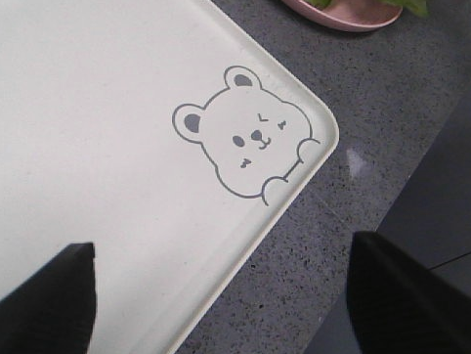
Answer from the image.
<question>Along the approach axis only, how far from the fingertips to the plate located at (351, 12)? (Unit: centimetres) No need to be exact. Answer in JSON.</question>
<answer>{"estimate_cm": 42}</answer>
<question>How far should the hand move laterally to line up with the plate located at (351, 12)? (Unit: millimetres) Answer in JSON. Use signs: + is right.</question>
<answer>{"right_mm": 147}</answer>
